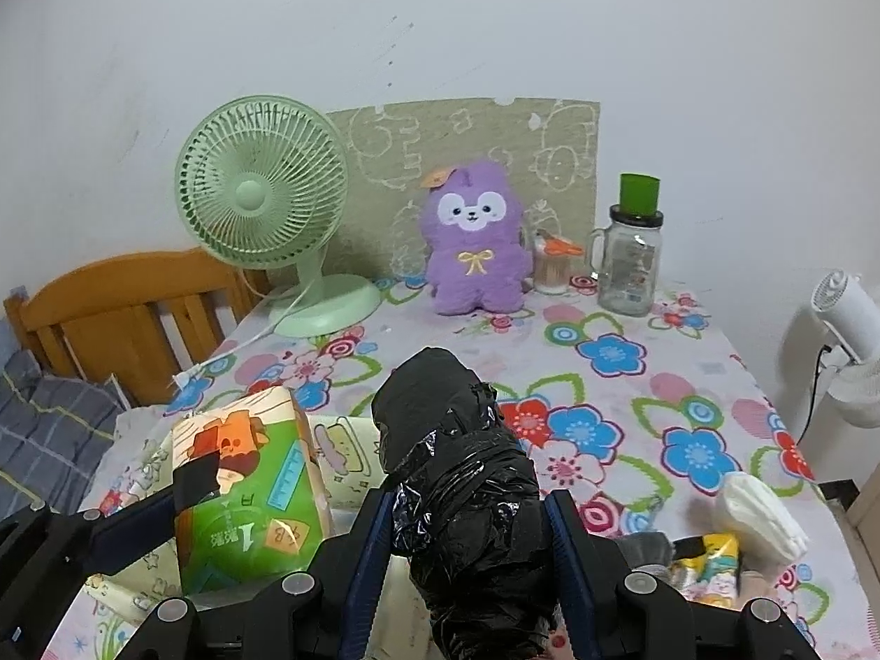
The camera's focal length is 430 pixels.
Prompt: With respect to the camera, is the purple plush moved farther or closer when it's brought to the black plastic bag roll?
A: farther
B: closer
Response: B: closer

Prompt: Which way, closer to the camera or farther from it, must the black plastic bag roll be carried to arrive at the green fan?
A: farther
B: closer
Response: A: farther

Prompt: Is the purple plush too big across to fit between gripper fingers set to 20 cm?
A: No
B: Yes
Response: A: No

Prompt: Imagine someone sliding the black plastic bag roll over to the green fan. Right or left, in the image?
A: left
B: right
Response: A: left

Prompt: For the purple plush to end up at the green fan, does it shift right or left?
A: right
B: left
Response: B: left

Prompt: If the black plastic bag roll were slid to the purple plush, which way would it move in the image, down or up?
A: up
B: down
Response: A: up

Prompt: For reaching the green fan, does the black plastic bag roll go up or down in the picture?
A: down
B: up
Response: B: up

